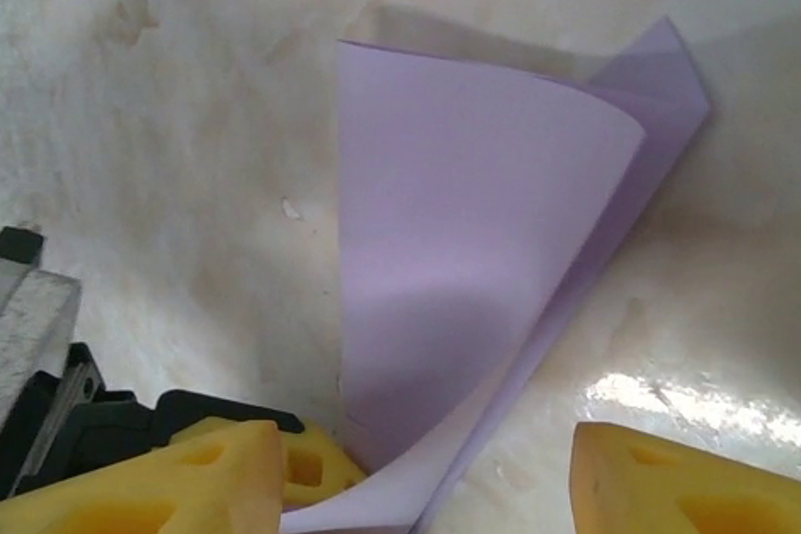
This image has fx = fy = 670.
Query: aim check on the paper at <497, 186>, tolerance 0.01 m
Write 1 for yes and 0 for no.
Result: 0
Query: In the approach direction, what's the distance between the fingertips and the paper at <497, 186>, in metres? Tell me briefly.
Result: 0.053 m ahead.
